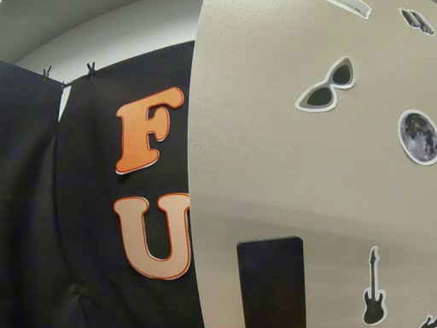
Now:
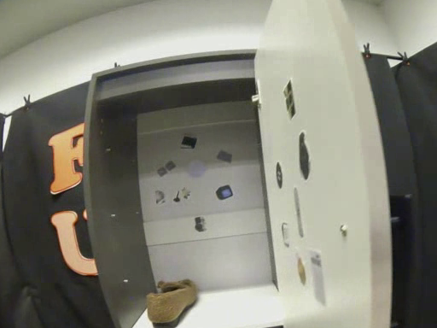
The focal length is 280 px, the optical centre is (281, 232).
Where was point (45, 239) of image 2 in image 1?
[104, 229]
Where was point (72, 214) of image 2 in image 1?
[142, 201]
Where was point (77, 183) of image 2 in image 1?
[152, 162]
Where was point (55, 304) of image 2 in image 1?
[110, 301]
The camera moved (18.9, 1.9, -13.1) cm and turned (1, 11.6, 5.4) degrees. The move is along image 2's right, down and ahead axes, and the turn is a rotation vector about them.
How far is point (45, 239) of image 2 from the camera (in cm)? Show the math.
Same point in image 1: (104, 229)
Lens distortion: too large to triangulate
Depth ≈ 78.8 cm
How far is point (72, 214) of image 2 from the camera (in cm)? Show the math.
Same point in image 1: (142, 201)
Lens distortion: too large to triangulate
Depth ≈ 80.6 cm
